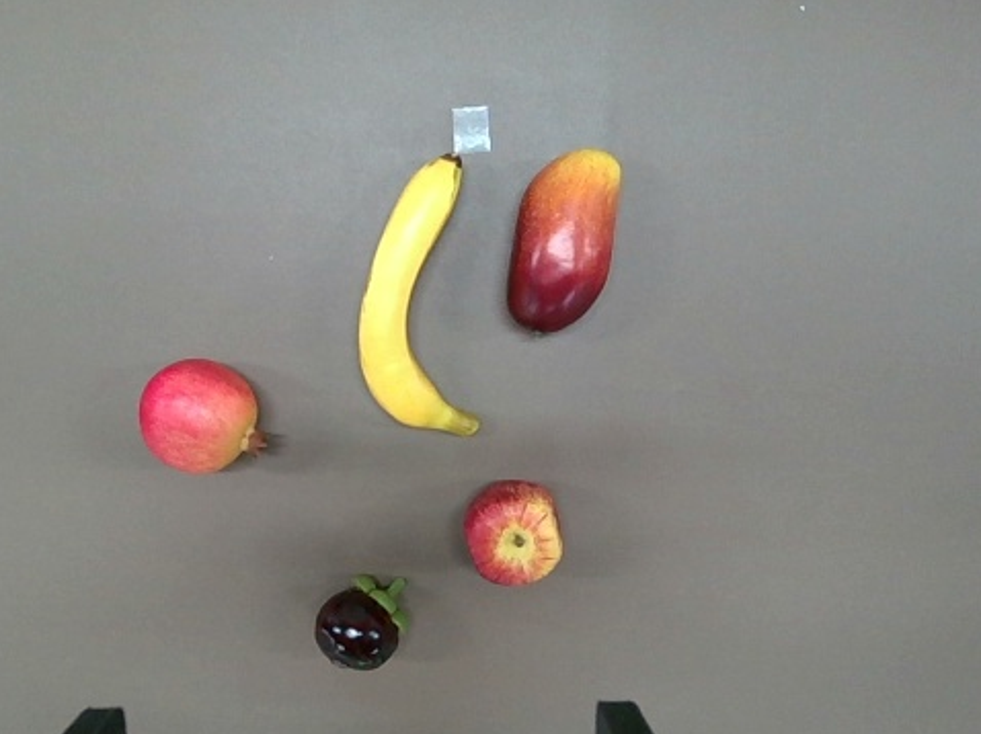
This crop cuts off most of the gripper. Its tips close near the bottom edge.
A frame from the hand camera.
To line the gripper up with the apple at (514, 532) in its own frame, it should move 7.4cm to the right and 4.2cm down.
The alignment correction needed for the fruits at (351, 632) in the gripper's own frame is 3.5cm to the left and 11.7cm down.
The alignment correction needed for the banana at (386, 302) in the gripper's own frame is 1.0cm to the left and 11.0cm up.
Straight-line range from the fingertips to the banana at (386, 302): 38.7cm.
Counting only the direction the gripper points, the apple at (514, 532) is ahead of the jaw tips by 36.2cm.
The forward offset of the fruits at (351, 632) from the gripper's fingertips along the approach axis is 38.0cm.
